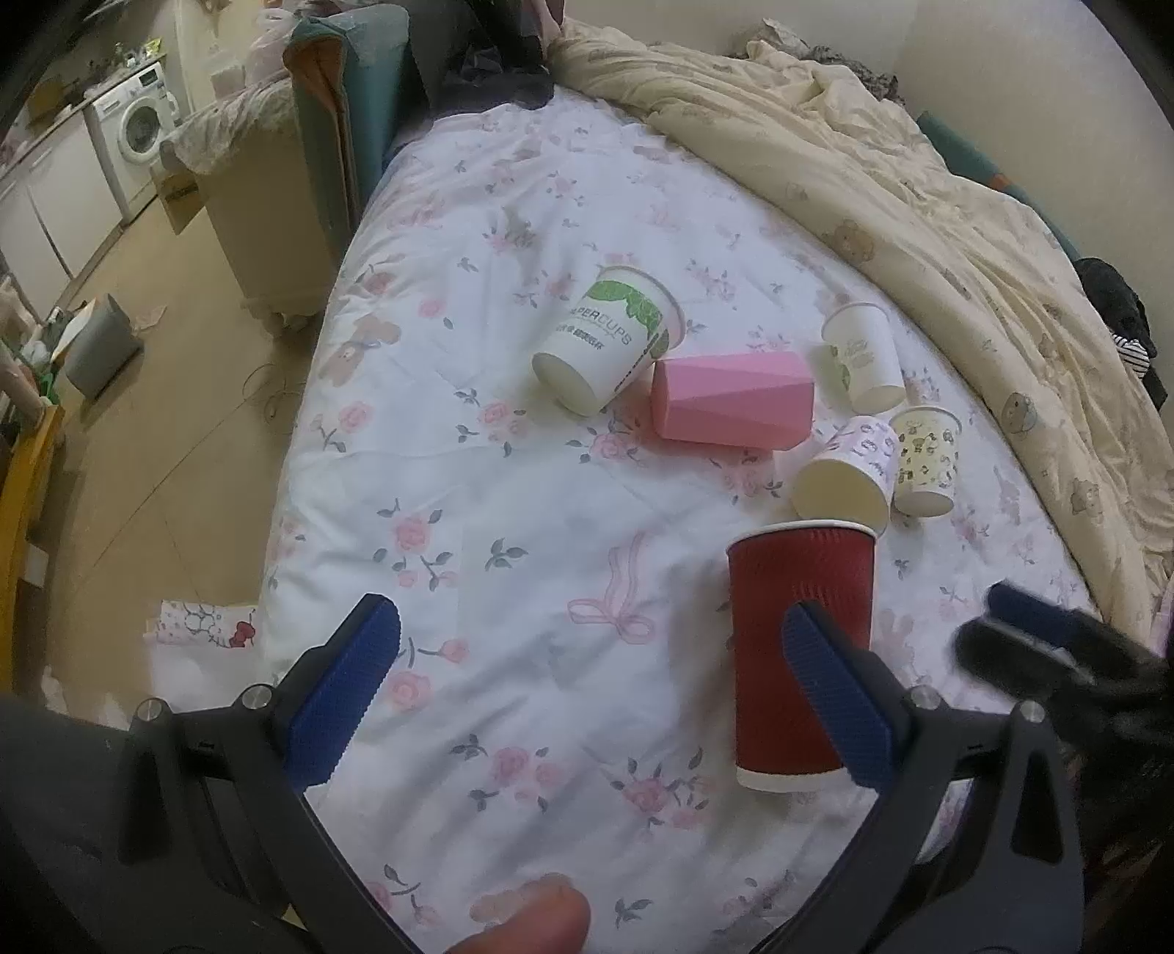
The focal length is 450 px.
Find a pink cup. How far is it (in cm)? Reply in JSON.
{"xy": [729, 401], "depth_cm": 25.7}
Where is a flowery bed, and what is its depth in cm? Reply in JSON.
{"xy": [513, 514], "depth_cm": 24.4}
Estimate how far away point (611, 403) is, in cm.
29.4
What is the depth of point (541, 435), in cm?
27.0
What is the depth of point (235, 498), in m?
0.658
